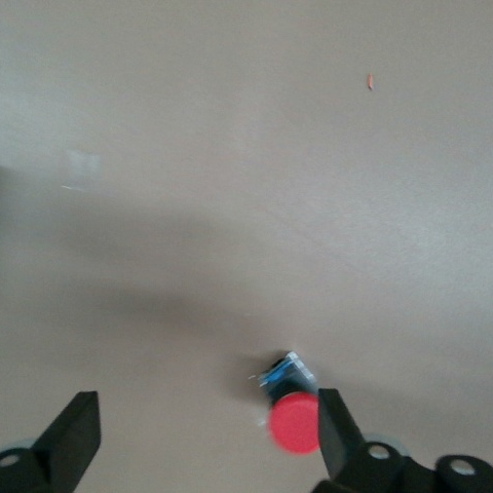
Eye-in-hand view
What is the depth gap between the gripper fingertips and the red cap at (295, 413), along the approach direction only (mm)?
73

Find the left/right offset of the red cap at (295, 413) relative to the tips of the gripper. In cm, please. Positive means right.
4.6

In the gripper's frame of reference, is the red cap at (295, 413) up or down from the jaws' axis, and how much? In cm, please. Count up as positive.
-4.3

